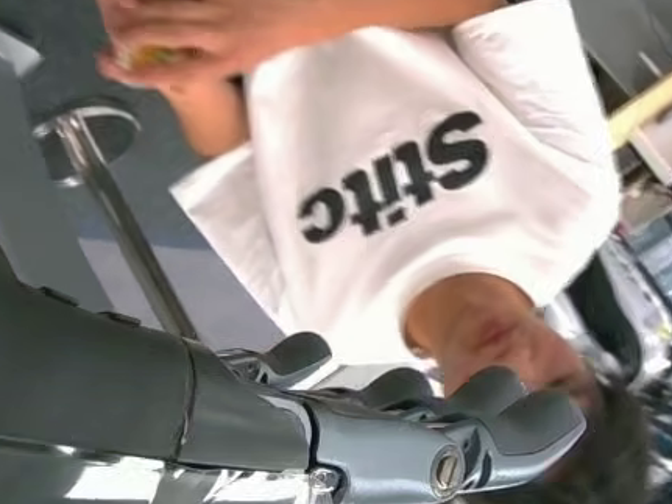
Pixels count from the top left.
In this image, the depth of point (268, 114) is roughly 0.860 meters.
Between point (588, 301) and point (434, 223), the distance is 1.102 meters.
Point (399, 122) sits 0.809 meters from the camera.
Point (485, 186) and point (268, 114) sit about 0.289 meters from each other.
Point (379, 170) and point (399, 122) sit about 0.064 meters from each other.
